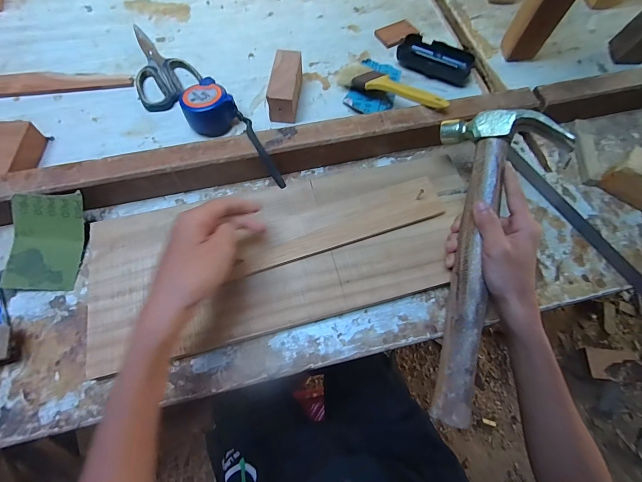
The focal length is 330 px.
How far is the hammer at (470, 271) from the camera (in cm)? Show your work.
Edges: (544, 114), (431, 416)
Physical size across the view ≈ 31.7 cm
Size in the image = √((544 − 431)² + (416 − 114)²) = 322 px
Distance from the camera = focal length × physical size ÷ size in the image = 330 × 31.7 ÷ 322 = 32.5 cm
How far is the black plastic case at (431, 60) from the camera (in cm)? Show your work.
Edges: (398, 45), (470, 72)
Physical size across the view ≈ 11.8 cm
Size in the image = √((470 − 398)² + (72 − 45)²) = 77 px
Distance from the camera = focal length × physical size ÷ size in the image = 330 × 11.8 ÷ 77 = 50.6 cm
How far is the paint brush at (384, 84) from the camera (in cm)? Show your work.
Edges: (337, 74), (449, 102)
Physical size across the view ≈ 15.5 cm
Size in the image = √((449 − 337)² + (102 − 74)²) = 115 px
Distance from the camera = focal length × physical size ÷ size in the image = 330 × 15.5 ÷ 115 = 44.5 cm
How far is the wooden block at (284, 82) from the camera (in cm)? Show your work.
Edges: (290, 50), (278, 122)
Physical size across the view ≈ 10.1 cm
Size in the image = √((290 − 278)² + (122 − 50)²) = 73 px
Distance from the camera = focal length × physical size ÷ size in the image = 330 × 10.1 ÷ 73 = 45.7 cm
